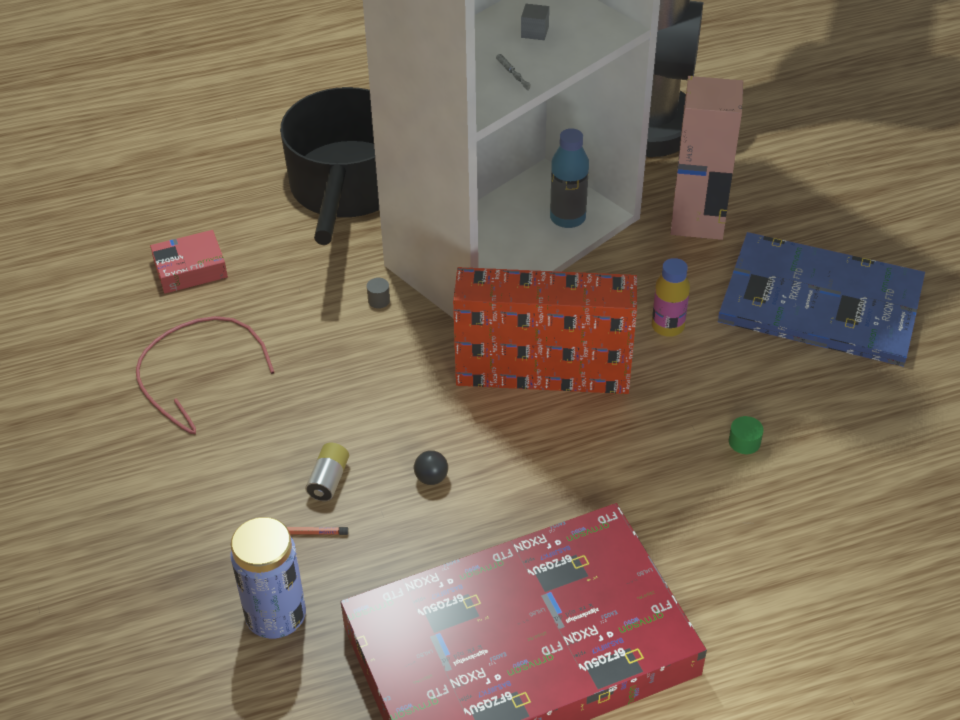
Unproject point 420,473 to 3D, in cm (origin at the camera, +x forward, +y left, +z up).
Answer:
(163.9, 6.7, -12.9)

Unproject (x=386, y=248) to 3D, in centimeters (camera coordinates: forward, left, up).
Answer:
(188.3, 12.2, 14.5)

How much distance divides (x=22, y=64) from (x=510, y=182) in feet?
2.65

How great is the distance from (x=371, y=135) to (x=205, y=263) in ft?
1.12

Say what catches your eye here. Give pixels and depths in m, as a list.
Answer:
- bottle (569, 181): 1.882 m

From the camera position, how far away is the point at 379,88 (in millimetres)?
1687

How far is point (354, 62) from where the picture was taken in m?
2.22

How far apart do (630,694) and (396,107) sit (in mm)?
714

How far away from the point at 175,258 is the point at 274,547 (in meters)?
0.58

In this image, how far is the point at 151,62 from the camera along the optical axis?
87.77 inches

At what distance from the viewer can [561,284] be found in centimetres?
167.4

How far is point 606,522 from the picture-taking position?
156.1 centimetres

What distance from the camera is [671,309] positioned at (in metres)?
1.78

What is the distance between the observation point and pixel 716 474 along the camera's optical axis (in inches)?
65.68

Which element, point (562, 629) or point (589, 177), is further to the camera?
point (589, 177)

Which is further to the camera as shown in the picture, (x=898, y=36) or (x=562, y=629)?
(x=898, y=36)

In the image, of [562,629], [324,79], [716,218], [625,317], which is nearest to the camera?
[562,629]

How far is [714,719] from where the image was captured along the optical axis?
57.29 inches
